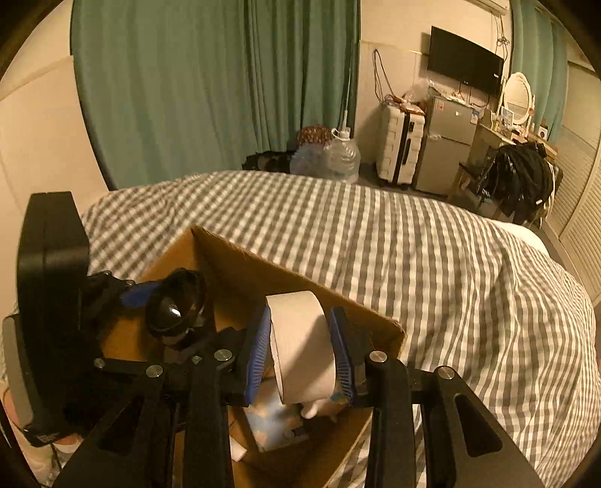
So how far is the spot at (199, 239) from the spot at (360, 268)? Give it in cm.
From the spot at (199, 239) to the spot at (360, 268) it is 20 cm.
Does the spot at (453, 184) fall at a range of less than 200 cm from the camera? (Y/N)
Y
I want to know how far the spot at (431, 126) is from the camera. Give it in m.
From where the picture was taken, the spot at (431, 126) is about 1.29 m away.
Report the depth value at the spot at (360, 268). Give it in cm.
From where the picture was taken, the spot at (360, 268) is about 29 cm away.
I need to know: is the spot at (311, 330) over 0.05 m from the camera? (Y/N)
Y
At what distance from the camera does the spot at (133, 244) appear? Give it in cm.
The distance between the lens and the spot at (133, 244) is 28 cm.
